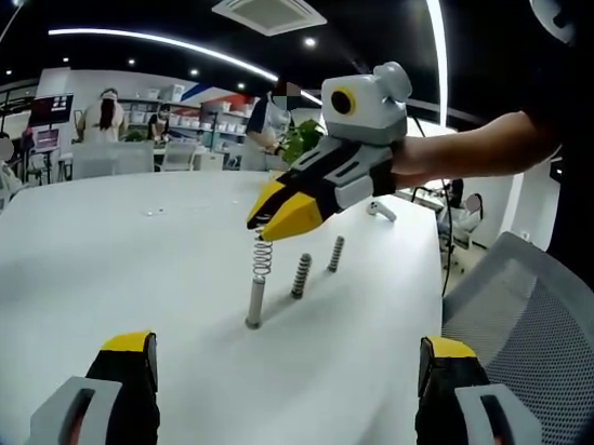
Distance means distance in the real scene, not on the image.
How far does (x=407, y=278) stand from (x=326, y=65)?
4755 millimetres

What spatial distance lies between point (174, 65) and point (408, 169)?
552.5 cm

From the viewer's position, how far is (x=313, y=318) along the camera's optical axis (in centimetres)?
24.2

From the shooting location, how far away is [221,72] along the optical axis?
431.2cm

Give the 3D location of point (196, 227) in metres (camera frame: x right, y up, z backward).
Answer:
(-0.200, -0.008, -0.422)

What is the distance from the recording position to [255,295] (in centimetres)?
19.7

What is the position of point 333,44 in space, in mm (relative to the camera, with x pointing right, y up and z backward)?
(642, 3077, -3004)

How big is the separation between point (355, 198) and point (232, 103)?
575.1 cm

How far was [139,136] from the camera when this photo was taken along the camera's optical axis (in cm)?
262.1

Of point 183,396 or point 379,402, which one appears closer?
point 183,396

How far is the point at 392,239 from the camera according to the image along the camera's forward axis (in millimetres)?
598

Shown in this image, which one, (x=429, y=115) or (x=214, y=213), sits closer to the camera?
(x=214, y=213)

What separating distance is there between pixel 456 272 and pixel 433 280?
2.964 meters

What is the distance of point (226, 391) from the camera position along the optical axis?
132 millimetres

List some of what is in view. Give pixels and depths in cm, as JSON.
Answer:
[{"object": "bare pin", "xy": [256, 302], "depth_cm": 20.0}]

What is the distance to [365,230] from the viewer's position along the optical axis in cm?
63.1

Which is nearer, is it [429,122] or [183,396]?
[183,396]

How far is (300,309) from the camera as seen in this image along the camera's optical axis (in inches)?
9.99
